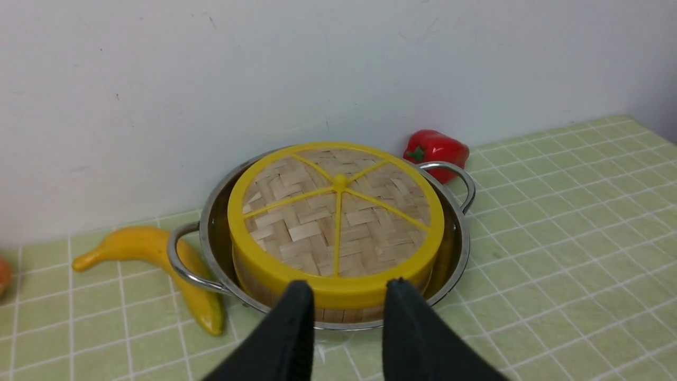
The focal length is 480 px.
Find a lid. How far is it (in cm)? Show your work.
Position in the image: (328, 193)
Opposite edges: (229, 225), (443, 225)
Span in the image = 443 - 229 = 214 px
Physical span: about 21.0 cm
Distance = focal length * physical span / span in the image = 480 * 21.0 / 214 = 47.1 cm
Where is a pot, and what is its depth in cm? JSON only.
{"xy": [212, 228], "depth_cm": 47.8}
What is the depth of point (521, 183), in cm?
68.9
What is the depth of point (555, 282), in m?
0.551
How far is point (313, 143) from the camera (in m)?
0.556
